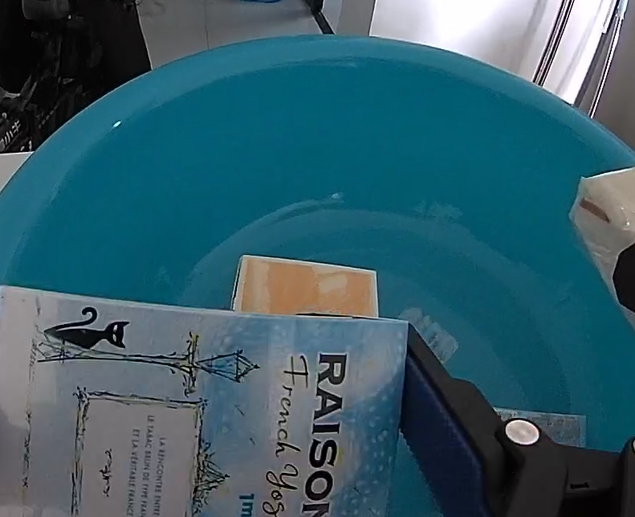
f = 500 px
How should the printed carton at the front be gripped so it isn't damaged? Hold it gently by its sides, without squeezing hard enough to crush the thin card.
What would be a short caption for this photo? Gripper holding a box over a basin
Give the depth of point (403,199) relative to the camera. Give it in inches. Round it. 12 inches
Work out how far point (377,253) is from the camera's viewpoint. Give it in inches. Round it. 11 inches
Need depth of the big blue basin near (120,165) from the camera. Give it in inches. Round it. 7 inches
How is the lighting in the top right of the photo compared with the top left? The top right is bright and looks washed out, while the top left is dark.
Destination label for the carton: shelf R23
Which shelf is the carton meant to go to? Shelf R23
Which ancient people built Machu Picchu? The Inca built Machu Picchu.
